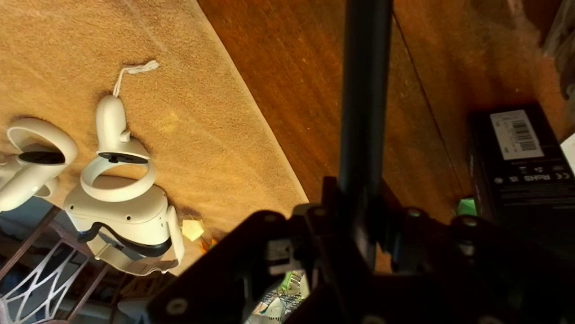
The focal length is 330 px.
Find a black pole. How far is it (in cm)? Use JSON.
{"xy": [360, 178], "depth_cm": 13.9}
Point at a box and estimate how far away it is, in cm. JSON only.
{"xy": [522, 173], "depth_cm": 28.4}
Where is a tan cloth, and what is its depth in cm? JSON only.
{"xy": [70, 39], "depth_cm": 36.7}
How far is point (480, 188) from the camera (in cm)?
31.4
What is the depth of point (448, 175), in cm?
42.9
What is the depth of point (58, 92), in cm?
43.6
